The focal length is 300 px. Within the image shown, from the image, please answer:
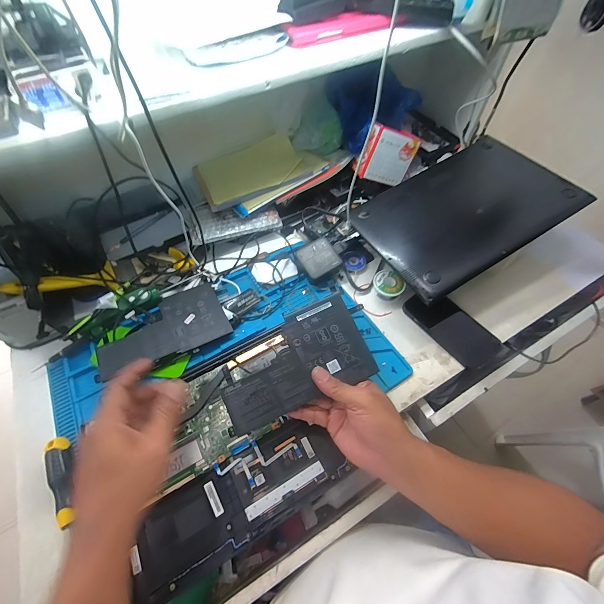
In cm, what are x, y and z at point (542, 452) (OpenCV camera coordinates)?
(80.9, 50.5, 99.9)

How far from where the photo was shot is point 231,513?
0.355m

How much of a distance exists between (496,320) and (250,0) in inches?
24.45

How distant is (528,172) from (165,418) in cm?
70.0

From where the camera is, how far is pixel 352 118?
22.86 inches

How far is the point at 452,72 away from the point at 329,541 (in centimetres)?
92.1

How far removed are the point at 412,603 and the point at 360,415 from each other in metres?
0.151

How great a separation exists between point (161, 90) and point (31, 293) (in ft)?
1.102

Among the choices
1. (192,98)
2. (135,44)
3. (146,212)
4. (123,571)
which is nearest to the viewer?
(123,571)

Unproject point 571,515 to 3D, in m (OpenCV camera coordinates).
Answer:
(0.280, 0.222, 0.309)

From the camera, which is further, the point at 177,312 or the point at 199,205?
the point at 199,205

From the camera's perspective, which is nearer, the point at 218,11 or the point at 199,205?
the point at 218,11

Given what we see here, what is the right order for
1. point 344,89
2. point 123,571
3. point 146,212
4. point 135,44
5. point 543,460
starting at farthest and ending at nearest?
point 543,460, point 146,212, point 344,89, point 135,44, point 123,571

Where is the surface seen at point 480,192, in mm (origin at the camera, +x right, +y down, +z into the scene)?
(365, -223, 608)

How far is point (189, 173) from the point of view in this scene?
24.45 inches

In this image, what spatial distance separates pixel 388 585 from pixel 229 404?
8.94 inches

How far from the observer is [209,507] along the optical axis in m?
0.358

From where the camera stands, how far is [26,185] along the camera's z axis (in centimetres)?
49.8

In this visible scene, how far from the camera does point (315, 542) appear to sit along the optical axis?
36.5cm

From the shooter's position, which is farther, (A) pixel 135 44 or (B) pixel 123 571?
(A) pixel 135 44

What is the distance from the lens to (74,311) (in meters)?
0.524

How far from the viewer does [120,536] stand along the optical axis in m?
0.251

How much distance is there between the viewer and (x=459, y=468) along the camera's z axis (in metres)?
0.318
